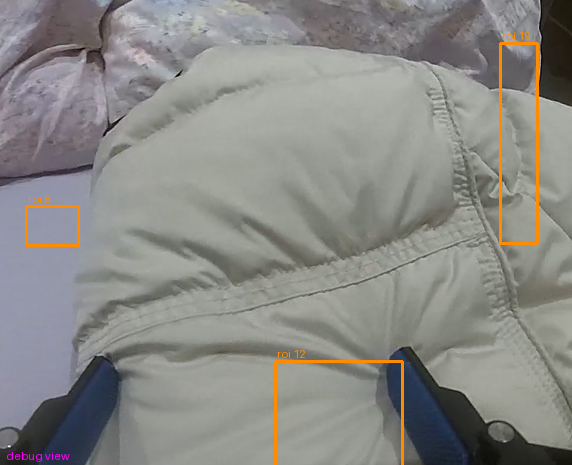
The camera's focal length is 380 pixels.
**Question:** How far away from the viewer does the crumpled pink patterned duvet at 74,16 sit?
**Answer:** 0.257 m.

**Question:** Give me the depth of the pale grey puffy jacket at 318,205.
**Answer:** 0.116 m.

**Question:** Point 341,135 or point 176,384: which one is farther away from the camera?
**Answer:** Point 341,135.

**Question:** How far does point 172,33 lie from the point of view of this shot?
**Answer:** 0.271 m.

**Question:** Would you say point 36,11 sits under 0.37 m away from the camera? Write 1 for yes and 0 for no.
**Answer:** 1

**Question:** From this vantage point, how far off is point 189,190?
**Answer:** 0.117 m.

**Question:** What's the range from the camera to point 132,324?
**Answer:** 0.105 m.

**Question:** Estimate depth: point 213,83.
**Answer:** 0.133 m.

